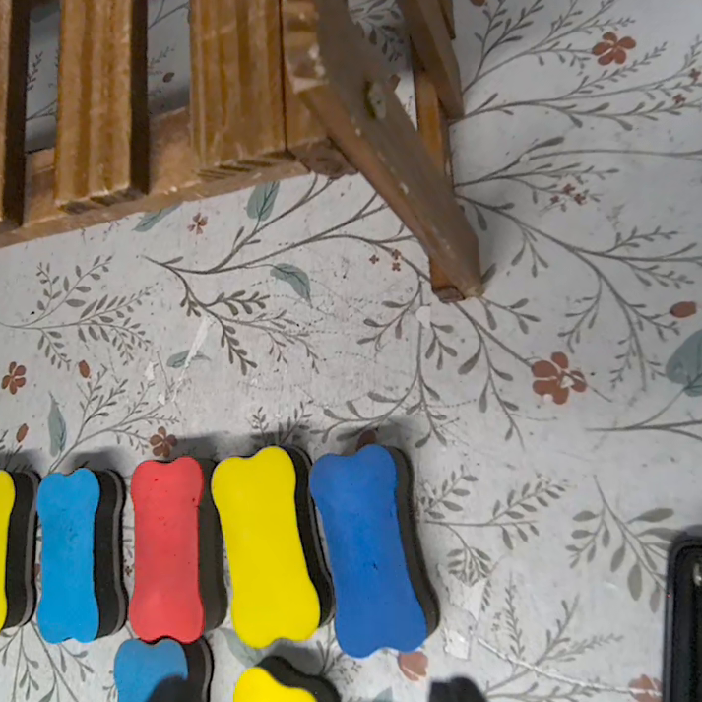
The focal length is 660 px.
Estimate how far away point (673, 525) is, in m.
0.233
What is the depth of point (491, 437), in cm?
26.3
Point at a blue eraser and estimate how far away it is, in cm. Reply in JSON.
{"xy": [385, 609], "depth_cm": 24.6}
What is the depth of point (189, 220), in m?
0.341
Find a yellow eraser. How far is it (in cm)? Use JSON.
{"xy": [281, 585], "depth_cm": 26.5}
